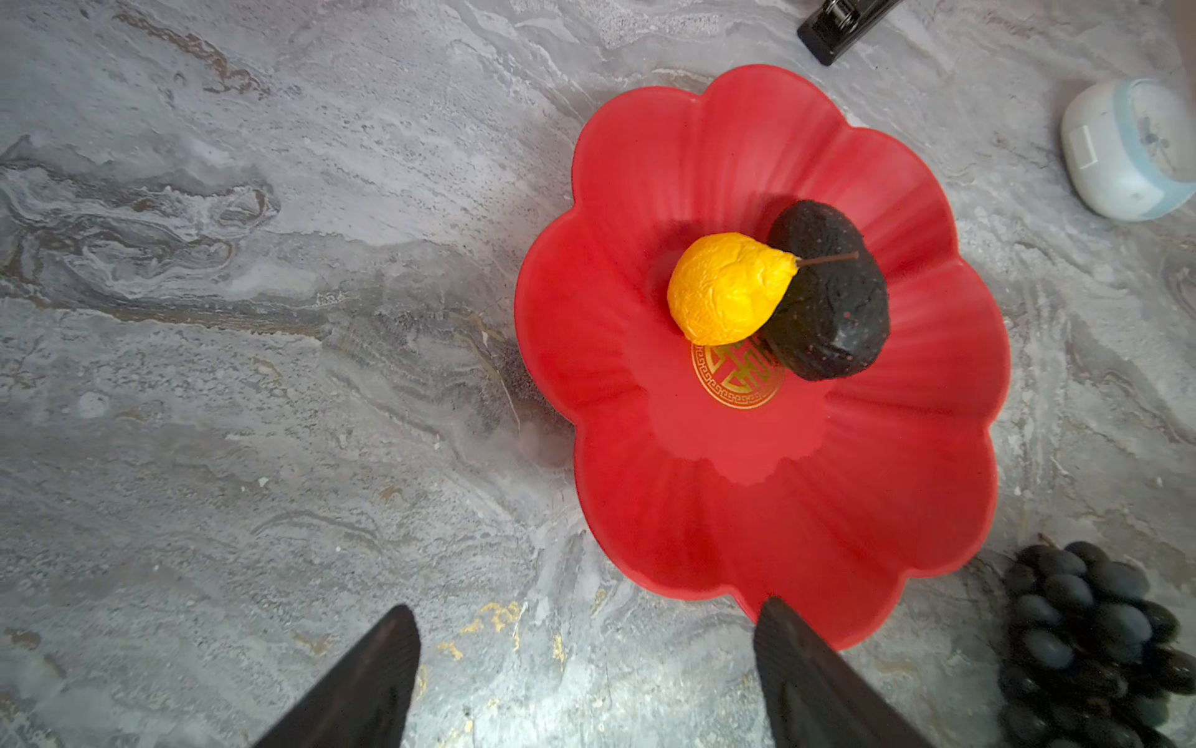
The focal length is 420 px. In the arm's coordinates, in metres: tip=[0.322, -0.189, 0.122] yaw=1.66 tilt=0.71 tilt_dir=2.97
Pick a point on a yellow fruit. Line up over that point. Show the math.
Yellow fruit: at (732, 276)
Spot straight below the gripper: (530, 550)
Gap right in the image ≈ 0.081 m
Gap up in the image ≈ 0.114 m
Image right, in the arm's axes = (cos(yaw), sin(yaw)) = (cos(1.66), sin(1.66)) = (-0.089, 0.996)
Image up, in the arm's axes = (-sin(yaw), cos(yaw)) = (-0.996, -0.089)
Move = gap right · image right + gap up · image up = 0.081 · (-0.089, 0.996) + 0.114 · (-0.996, -0.089) = (-0.121, 0.071) m
New position = tip + move = (0.322, -0.189) + (-0.121, 0.071) = (0.201, -0.118) m
Distance to move = √((-0.121)² + 0.071²) = 0.140 m
Already lined up (within 0.02 m)? 0.140 ≥ 0.02, so no
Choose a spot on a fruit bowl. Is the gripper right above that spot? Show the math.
Fruit bowl: at (762, 484)
Spot straight below the gripper: (530, 550)
Gap right in the image ≈ 0.125 m
Gap up in the image ≈ 0.028 m
Image right, in the arm's axes = (cos(yaw), sin(yaw)) = (cos(1.66), sin(1.66)) = (-0.089, 0.996)
Image up, in the arm's axes = (-sin(yaw), cos(yaw)) = (-0.996, -0.089)
Move = gap right · image right + gap up · image up = 0.125 · (-0.089, 0.996) + 0.028 · (-0.996, -0.089) = (-0.039, 0.122) m
New position = tip + move = (0.322, -0.189) + (-0.039, 0.122) = (0.283, -0.067) m
Distance to move = √((-0.039)² + 0.122²) = 0.128 m
Lined up (within 0.02 m)? 0.128 ≥ 0.02, so no
